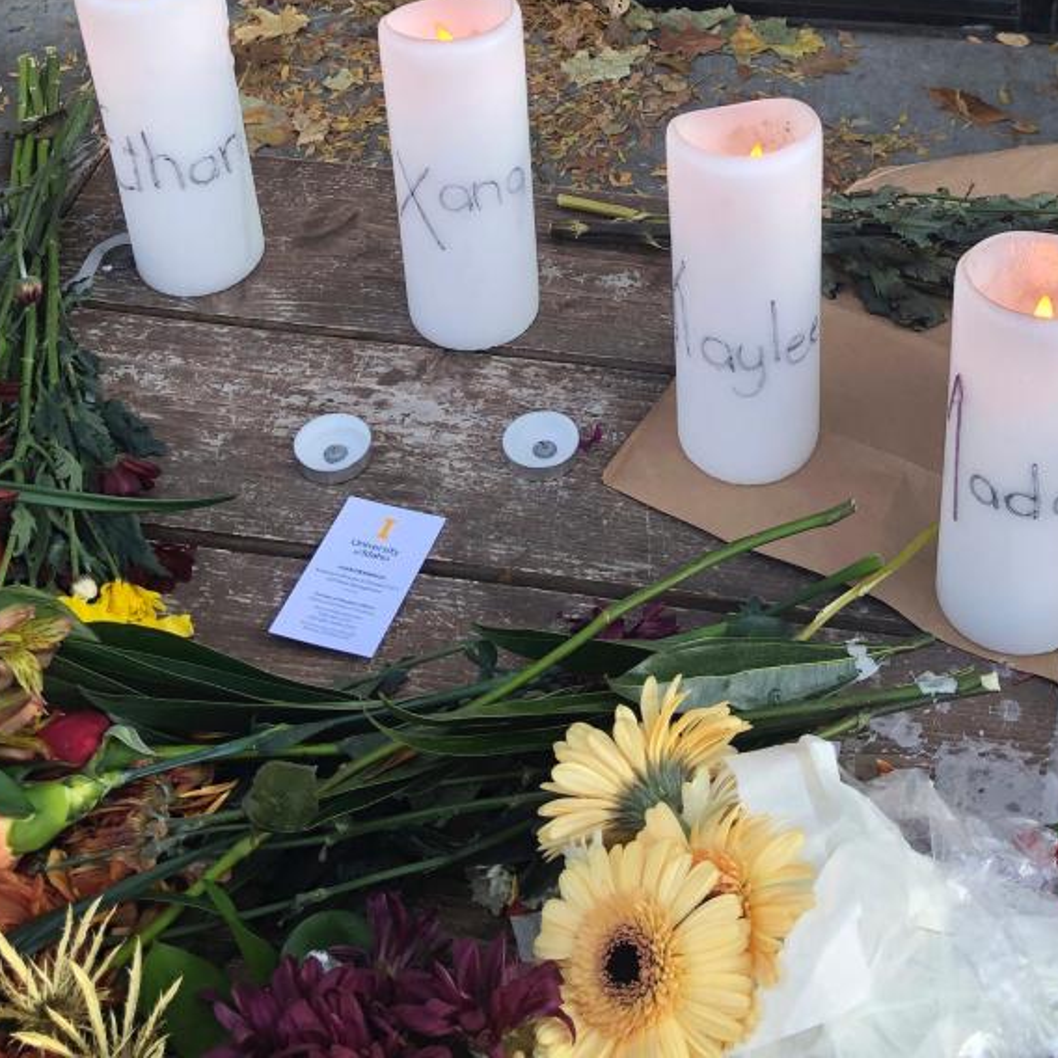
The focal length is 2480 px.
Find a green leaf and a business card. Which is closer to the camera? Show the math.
Green leaf: at (746, 671), depth: about 101.9 cm
Business card: at (358, 578), depth: about 118.4 cm
Comparison: 101.9 < 118.4
Closer to the camera: green leaf
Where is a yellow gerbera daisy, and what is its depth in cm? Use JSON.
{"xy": [632, 768], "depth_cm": 91.1}
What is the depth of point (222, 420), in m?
1.288
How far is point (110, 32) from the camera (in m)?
1.276
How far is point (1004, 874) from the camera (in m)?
0.984
